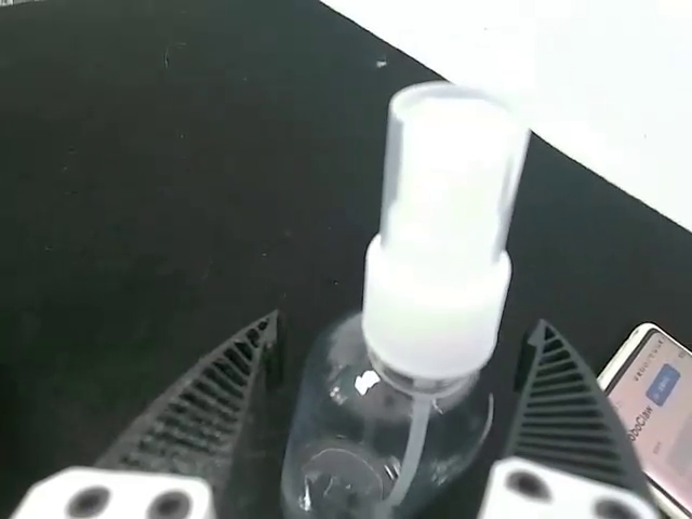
- Which lies at a shorter distance from the camera: pixel (15, 70) or the phone at pixel (649, 401)?
- the phone at pixel (649, 401)
- Can you tell how far pixel (187, 444) is from the camera in centimetres?
- 8.7 cm
- Which lies at the greater depth: pixel (26, 467) or pixel (298, 107)?
- pixel (298, 107)
